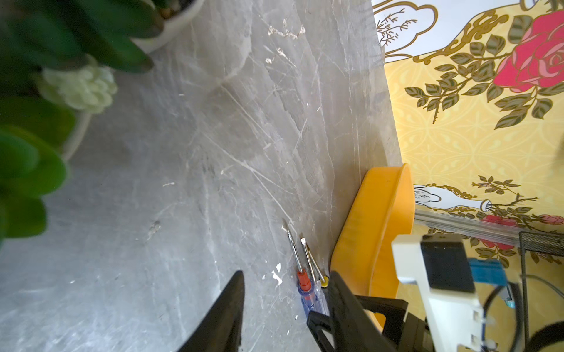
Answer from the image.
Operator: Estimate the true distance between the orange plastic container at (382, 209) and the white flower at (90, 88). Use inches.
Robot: The orange plastic container at (382, 209) and the white flower at (90, 88) are 12.7 inches apart.
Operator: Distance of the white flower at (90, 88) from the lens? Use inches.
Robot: The depth of the white flower at (90, 88) is 2.6 inches.
